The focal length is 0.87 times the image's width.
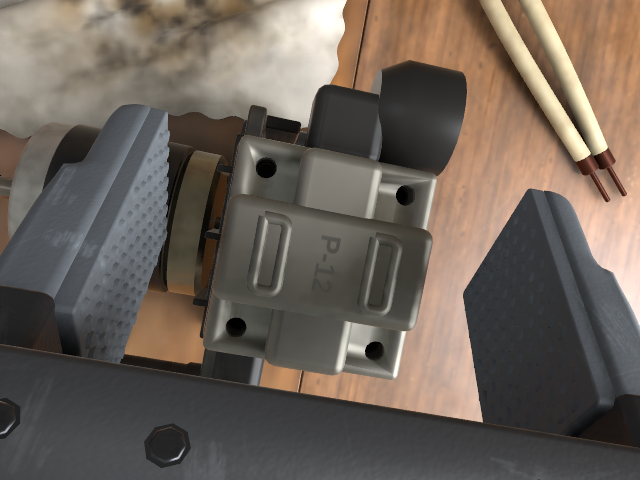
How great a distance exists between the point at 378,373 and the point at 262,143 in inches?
2.72

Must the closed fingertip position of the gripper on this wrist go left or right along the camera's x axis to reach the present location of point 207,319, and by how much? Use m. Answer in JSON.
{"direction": "left", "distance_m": 0.033}

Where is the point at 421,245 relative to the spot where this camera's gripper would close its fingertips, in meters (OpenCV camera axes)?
(0.022, 0.008, 0.009)

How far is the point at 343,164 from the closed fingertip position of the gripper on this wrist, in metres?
0.015

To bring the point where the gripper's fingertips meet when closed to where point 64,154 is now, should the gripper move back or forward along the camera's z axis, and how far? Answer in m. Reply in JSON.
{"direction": "forward", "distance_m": 0.054}

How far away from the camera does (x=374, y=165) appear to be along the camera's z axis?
0.141m

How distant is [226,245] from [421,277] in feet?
0.162

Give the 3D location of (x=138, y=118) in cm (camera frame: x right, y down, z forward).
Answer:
(-3.5, -2.4, 10.8)

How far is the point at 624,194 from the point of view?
255 mm

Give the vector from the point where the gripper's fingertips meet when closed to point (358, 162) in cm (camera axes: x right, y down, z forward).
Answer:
(0.6, -1.3, 0.9)

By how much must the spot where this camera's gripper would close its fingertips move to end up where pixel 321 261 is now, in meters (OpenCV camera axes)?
(-0.003, 0.012, 0.007)

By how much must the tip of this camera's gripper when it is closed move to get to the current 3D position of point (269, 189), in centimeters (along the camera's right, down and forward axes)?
(-1.7, -0.7, 1.5)

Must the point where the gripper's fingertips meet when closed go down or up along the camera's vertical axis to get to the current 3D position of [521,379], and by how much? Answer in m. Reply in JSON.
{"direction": "down", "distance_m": 0.033}

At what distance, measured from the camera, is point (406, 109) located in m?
0.157

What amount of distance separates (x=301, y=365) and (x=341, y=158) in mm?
53

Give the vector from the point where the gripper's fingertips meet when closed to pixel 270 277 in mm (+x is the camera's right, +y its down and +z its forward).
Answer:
(-16, 15, 6)

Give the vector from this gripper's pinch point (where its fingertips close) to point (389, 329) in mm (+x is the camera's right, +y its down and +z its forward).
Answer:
(15, 30, 20)

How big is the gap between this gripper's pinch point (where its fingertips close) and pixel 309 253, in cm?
1.3

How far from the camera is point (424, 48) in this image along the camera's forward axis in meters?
0.246

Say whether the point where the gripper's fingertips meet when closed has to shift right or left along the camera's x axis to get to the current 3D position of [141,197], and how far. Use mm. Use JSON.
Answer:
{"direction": "left", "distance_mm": 37}
